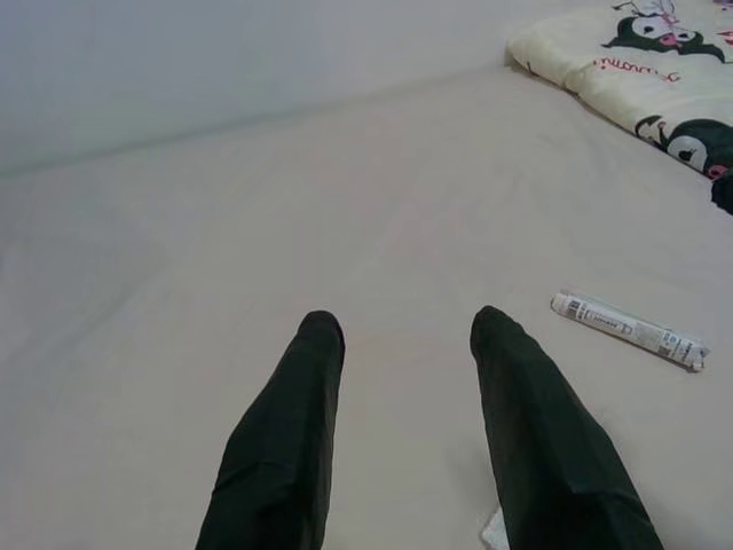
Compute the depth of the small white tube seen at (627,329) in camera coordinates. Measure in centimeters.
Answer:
44.6 cm
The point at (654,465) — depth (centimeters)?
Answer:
36.7 cm
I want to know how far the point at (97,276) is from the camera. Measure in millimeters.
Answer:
580 mm
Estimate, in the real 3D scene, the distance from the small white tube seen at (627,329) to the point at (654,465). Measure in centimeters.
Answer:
12.8 cm
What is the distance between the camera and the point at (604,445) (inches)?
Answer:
2.9 in
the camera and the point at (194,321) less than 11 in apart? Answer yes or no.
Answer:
no
